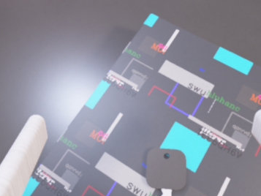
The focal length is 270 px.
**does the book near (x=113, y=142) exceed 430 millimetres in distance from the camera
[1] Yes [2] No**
[2] No

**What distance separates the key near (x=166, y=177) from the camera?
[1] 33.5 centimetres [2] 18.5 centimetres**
[2] 18.5 centimetres

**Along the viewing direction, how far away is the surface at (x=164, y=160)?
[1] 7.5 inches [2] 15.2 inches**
[1] 7.5 inches

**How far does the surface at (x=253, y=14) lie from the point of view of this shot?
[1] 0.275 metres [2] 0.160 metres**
[1] 0.275 metres

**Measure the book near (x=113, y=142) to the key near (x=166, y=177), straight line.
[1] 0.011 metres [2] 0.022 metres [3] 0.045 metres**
[3] 0.045 metres

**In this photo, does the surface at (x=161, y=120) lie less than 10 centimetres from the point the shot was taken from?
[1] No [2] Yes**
[1] No

